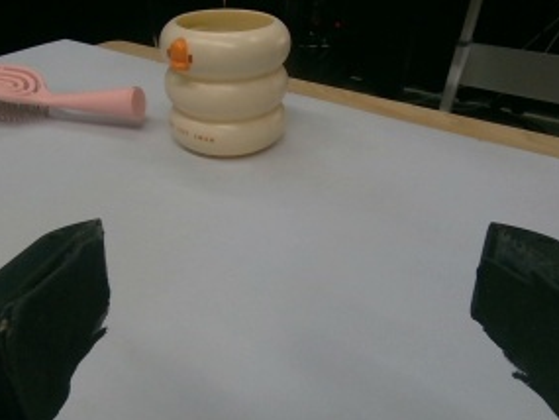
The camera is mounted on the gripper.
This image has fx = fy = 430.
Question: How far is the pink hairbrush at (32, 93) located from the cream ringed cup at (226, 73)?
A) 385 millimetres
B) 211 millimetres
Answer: B)

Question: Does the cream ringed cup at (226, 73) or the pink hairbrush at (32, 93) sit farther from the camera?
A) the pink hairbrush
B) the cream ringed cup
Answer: A)

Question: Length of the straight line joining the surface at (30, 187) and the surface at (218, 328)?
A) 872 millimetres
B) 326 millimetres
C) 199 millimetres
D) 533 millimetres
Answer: C)

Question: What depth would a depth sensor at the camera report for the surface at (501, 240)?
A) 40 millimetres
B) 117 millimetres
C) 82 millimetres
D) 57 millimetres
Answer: C)

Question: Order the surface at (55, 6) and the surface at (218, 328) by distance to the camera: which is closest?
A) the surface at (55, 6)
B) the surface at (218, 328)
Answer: B)

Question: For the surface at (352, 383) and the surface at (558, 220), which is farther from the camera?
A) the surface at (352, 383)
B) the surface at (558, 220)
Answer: B)

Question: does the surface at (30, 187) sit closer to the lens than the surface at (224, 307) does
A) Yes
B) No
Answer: B)

